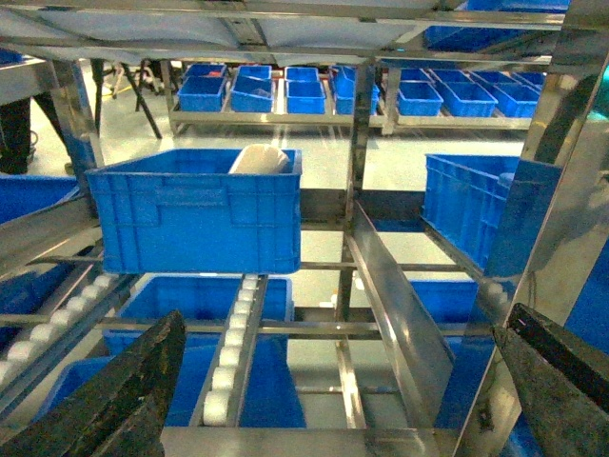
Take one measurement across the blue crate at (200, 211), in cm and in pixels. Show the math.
Real span ≈ 31.3 cm
Opposite edges: (97, 211), (300, 211)
Apparent span = 300 - 97 = 203 px
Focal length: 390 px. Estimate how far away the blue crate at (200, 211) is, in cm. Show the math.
Depth = focal length · real span / apparent span = 390 · 31.3 / 203 = 60.1 cm
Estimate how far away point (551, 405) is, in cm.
8.6
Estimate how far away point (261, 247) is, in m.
0.613
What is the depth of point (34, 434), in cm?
6.1
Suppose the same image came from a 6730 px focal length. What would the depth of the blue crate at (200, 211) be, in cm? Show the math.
Depth = focal length · real span / apparent span = 6730 · 31.3 / 203 = 1037.7 cm
